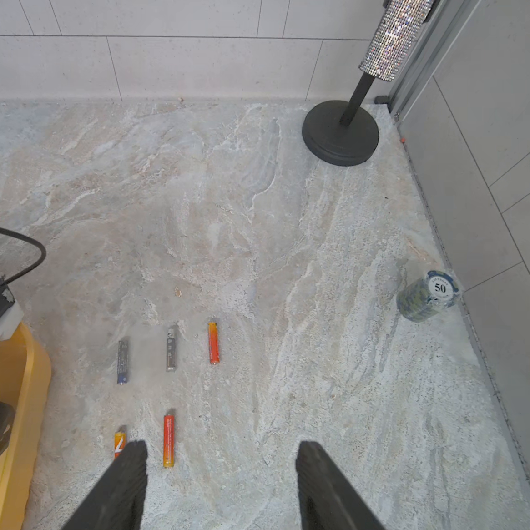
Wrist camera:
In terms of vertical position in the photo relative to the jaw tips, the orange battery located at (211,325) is further up.
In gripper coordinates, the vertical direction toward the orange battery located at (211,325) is down.
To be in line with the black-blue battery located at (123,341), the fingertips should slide 11.0 centimeters to the left.
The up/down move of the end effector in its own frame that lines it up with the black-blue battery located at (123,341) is 12.0 centimeters down.
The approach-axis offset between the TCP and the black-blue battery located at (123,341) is 20.9 centimeters.
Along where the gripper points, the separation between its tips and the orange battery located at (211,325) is 22.4 centimeters.
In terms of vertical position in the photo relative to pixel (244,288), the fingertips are further down.
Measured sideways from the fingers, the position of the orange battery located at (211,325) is 1.3 centimeters to the left.
